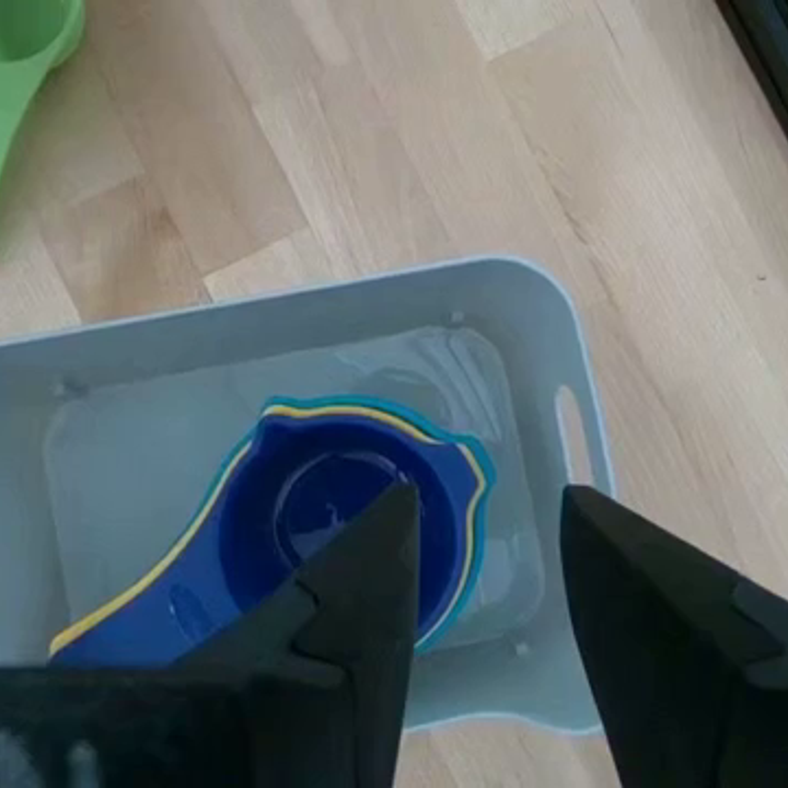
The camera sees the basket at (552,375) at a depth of 23.1 cm.
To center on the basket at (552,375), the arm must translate right.
